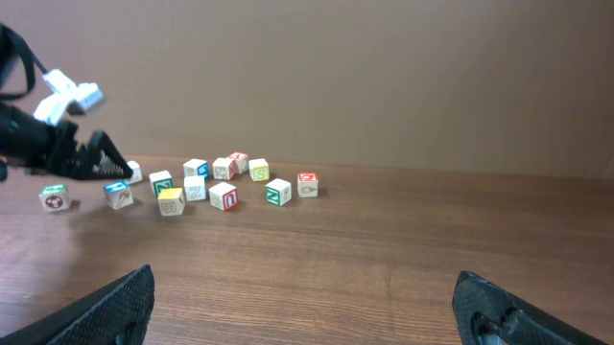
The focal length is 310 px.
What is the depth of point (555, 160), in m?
0.592
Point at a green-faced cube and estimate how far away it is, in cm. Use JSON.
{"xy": [54, 197], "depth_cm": 45.5}
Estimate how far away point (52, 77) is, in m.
0.385
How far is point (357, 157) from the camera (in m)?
0.626
